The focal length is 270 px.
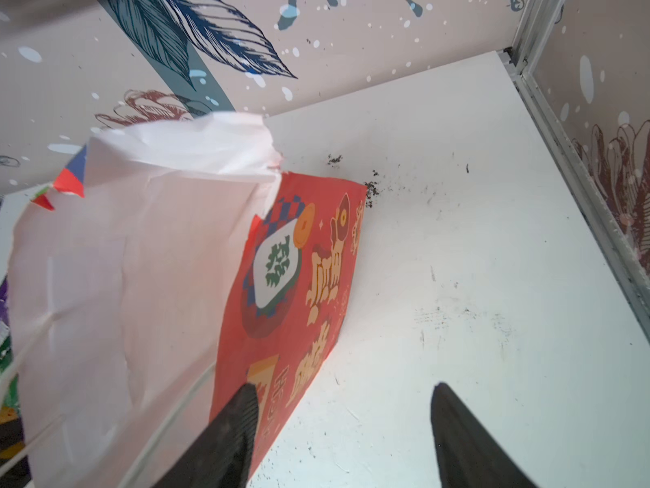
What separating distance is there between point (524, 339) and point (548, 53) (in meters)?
0.46

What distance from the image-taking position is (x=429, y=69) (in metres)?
0.51

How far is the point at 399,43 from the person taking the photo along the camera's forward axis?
18.96 inches

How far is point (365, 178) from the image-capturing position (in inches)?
18.22

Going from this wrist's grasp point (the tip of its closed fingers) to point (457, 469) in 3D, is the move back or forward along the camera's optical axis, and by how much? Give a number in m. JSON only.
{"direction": "back", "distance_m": 0.021}

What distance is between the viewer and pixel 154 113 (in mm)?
562

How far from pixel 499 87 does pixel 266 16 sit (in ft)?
1.34

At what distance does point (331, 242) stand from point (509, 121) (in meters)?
0.42

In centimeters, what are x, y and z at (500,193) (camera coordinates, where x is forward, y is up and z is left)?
(39.6, 7.2, -26.8)

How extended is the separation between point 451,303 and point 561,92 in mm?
400

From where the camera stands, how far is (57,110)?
0.54 meters

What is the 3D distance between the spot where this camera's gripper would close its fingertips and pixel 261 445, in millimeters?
87

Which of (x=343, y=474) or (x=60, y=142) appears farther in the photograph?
(x=60, y=142)

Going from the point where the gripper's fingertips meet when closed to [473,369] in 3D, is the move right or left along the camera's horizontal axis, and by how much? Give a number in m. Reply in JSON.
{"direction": "right", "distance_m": 0.182}

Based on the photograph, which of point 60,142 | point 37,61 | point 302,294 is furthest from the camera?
point 60,142

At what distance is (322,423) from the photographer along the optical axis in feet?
1.18

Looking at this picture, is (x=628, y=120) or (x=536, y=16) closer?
(x=628, y=120)

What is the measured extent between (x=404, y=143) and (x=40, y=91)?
2.086 ft

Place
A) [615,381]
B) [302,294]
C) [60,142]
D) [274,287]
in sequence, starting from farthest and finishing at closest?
[60,142] > [615,381] > [302,294] > [274,287]

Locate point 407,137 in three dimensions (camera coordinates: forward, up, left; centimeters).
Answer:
(47.0, 17.5, -14.6)

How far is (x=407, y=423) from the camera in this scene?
1.097 ft

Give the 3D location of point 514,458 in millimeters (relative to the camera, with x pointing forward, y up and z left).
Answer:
(297, -227, -215)

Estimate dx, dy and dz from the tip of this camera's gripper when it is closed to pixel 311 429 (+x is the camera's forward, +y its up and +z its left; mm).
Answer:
(266, -176, 22)

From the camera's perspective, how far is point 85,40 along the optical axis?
0.45 m

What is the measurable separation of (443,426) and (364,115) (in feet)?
1.68

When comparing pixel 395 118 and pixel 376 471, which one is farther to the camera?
pixel 395 118

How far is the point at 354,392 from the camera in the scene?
36.2cm
